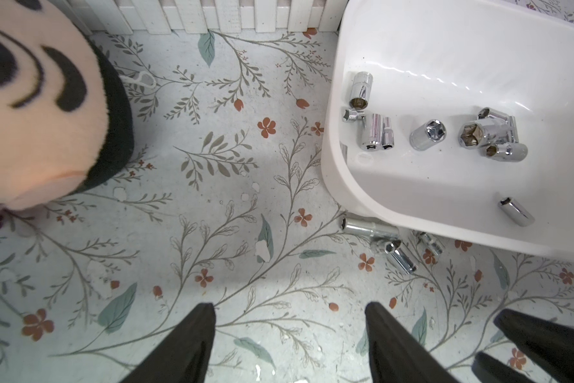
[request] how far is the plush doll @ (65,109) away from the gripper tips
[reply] 0.14 m
